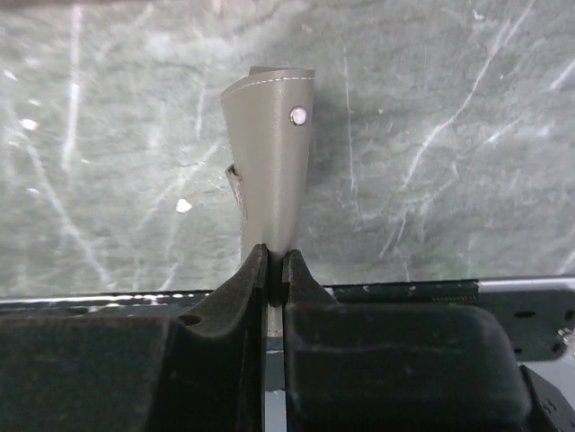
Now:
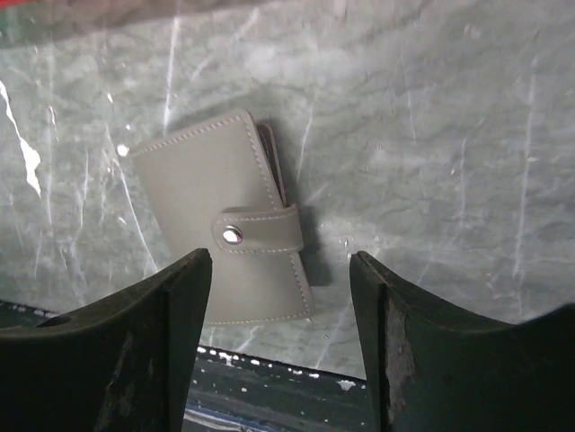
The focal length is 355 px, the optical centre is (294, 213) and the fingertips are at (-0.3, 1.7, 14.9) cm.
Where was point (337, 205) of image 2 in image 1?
[229, 154]
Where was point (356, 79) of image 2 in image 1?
[234, 60]
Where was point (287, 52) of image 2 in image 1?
[180, 38]
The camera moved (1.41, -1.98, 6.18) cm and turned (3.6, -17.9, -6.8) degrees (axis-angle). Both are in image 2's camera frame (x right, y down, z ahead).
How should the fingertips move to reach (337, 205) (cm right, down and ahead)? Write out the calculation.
In image 1: (229, 154)
Lens distortion: small
Corrected for the turn = (229, 154) rotated by (-3.6, 17.9, 6.8) degrees = (347, 176)
Disparity in y = 176 − 205 = -29 px
Pixels from centre = 176 − 213 = -37 px
Depth = (focal length × move down − pixels from centre × move ahead) ÷ disparity = (355 × (-1.98) − (-37) × 6.18) ÷ (-29) = (-702.9 − (-228.66)) ÷ (-29) = -474.24 ÷ (-29) = 16.4 cm
Right of the camera = (x − centre x) × depth ÷ focal length = (337 − 294) × 16.4 ÷ 355 = 2.0 cm
Down from the camera = (y − centre y) × depth ÷ focal length = (205 − 213) × 16.4 ÷ 355 = -0.4 cm
From the fingertips = (right, down, depth) − fingertips = (2.0, -0.4, 16.4) − (-0.3, 1.7, 14.9) = (2.3, -2.1, 1.5) cm
Between the fingers? no
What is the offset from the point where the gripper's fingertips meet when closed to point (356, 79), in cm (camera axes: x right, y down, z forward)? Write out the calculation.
In image 1: (234, 60)
Lens distortion: small
Corrected for the turn = (234, 60) rotated by (-3.6, 17.9, 6.8) degrees = (363, 86)
Disparity in x = 363 − 356 = 7 px, too small to triangulate
Depth by eye ≈ 14.7 cm
Right of the camera = (x − centre x) × depth ÷ focal length = (356 − 294) × 14.7 ÷ 355 = 2.6 cm
Down from the camera = (y − centre y) × depth ÷ focal length = (79 − 213) × 14.7 ÷ 355 = -5.5 cm
From the fingertips = (right, down, depth) − fingertips = (2.6, -5.5, 14.7) − (-0.3, 1.7, 14.9) = (2.9, -7.2, -0.2) cm
Between the fingers? no
